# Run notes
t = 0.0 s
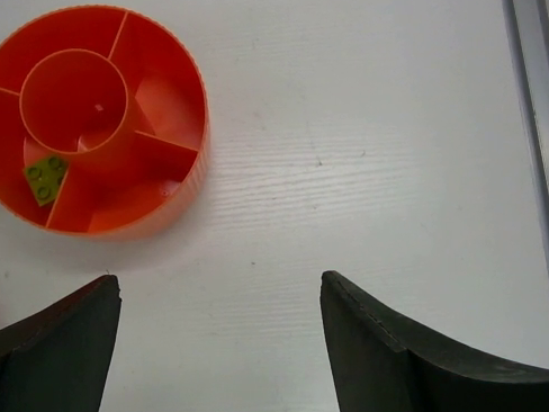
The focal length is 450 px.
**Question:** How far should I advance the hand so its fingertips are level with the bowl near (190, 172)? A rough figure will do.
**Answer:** ~115 mm

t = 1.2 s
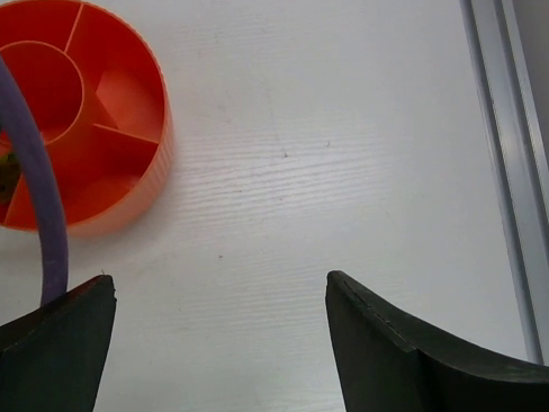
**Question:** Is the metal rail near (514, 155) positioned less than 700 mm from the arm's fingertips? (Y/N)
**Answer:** Y

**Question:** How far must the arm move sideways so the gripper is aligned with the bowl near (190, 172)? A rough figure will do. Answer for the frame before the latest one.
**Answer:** Left 21 mm

